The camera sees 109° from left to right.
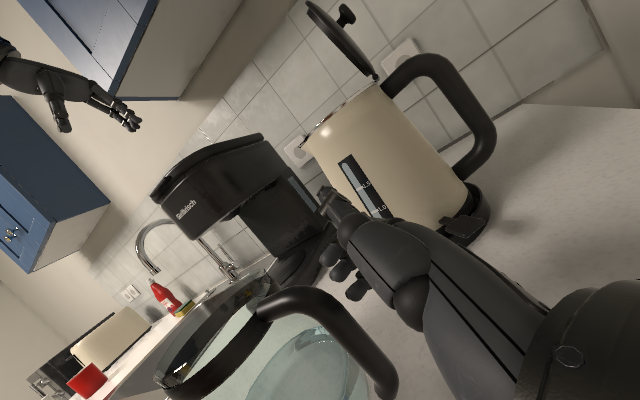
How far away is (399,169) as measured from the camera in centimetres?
26.1

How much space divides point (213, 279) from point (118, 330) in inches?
24.26

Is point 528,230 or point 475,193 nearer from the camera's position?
point 528,230

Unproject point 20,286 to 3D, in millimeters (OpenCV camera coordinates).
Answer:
(-2509, 725, 1932)

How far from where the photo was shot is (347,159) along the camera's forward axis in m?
0.272

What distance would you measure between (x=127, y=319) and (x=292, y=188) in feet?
4.495

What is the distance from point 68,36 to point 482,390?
89.4cm

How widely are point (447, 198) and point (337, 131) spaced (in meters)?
0.149

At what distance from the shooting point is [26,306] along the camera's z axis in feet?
6.741

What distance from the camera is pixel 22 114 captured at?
101.1 cm

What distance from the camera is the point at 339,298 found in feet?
1.113

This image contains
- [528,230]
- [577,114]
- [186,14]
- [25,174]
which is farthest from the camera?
[25,174]

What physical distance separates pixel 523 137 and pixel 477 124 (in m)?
0.196

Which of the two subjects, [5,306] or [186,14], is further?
[5,306]

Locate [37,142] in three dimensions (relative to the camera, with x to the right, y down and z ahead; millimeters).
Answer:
(-1228, -250, 1002)

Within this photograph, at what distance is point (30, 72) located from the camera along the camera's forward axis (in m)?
0.315

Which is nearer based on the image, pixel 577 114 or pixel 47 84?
pixel 47 84

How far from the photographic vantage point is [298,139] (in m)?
0.686

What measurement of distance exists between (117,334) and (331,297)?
1597 millimetres

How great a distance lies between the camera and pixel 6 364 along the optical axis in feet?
6.048

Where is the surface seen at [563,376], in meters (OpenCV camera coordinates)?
(0.036, 0.026, 0.034)

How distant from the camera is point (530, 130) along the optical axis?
1.274 ft

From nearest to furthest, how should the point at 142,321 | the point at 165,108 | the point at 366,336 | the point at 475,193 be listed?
1. the point at 366,336
2. the point at 475,193
3. the point at 165,108
4. the point at 142,321
